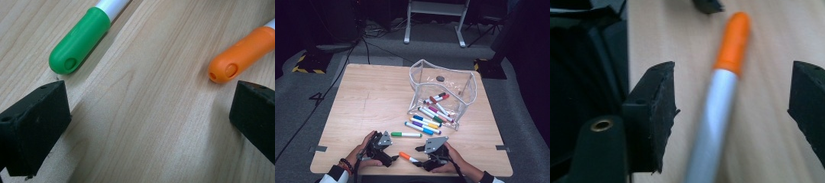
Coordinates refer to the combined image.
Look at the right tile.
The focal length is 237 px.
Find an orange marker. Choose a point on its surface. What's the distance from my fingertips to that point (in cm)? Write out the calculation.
Where the fingertips would meet: at (731, 76), depth: about 11.2 cm
Orange marker: at (733, 43), depth: about 14.3 cm
Ahead = object depth - fingertip depth = 14.3 - 11.2 = 3.1 cm
Right of the fingertips: about 0.3 cm
Down from the fingertips: about -1.8 cm
Straight-line distance = sqrt(ahead^2 + right^2 + down^2) = sqrt(3.1^2 + 0.3^2 + (-1.8)^2) = 3.6 cm
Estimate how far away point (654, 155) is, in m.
0.070
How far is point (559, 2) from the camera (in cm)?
35.9
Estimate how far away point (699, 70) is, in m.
0.153
